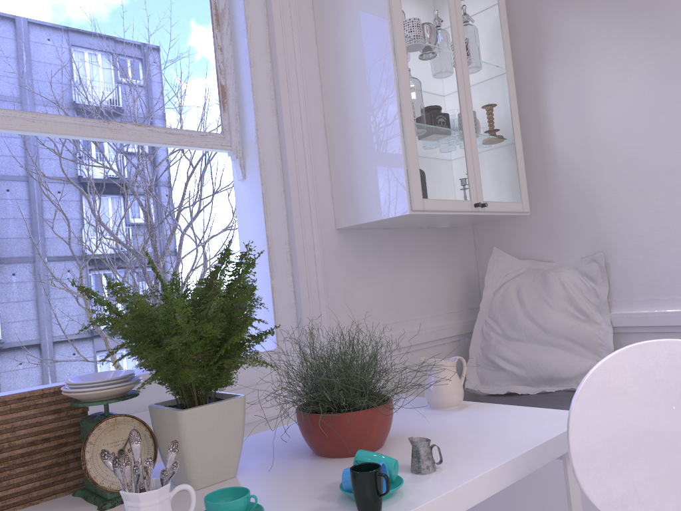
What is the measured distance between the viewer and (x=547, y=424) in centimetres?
146

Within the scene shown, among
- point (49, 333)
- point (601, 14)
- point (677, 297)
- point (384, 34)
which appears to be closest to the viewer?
point (384, 34)

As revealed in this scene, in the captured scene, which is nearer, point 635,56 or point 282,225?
point 282,225

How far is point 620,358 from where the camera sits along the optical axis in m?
1.15

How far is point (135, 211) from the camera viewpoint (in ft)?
17.3

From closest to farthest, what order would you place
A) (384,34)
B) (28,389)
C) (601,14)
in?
1. (28,389)
2. (384,34)
3. (601,14)

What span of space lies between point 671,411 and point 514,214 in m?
1.47

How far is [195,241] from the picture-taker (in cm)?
319

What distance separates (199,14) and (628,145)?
1.78 meters

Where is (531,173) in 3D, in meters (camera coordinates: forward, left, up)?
(2.74, -0.89, 0.38)

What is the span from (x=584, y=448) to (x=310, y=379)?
1.94 ft

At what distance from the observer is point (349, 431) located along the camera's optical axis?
1.32 meters

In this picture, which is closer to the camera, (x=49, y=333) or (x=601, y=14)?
(x=601, y=14)

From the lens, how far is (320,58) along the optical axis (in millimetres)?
2369

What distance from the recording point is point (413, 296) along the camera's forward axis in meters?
2.62

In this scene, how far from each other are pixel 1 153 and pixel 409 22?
3779 mm

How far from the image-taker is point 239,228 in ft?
7.48

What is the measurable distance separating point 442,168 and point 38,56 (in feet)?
4.56

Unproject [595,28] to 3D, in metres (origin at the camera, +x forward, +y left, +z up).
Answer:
(2.50, -1.08, 0.96)

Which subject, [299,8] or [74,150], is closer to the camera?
[299,8]

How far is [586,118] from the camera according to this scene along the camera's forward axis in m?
2.55

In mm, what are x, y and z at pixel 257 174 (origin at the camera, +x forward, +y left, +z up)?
(2179, 306, 299)

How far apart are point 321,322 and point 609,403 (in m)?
1.25
